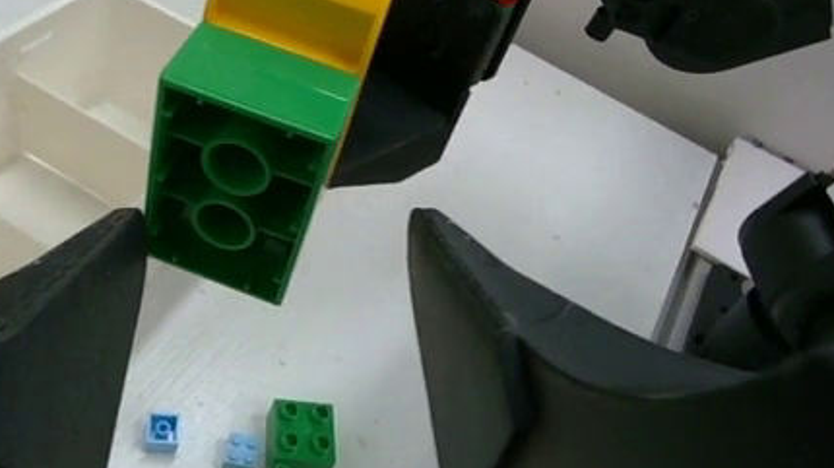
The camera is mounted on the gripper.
Compared with the green brick @ (255, 117), does the green lego @ (301, 424) need the focus ring turned more toward infinity? Answer: Yes
With fake shallow focus locked on the nearest part of the scene, which of the green lego @ (301, 424) or the green brick @ (255, 117) would look crisper? Answer: The green brick
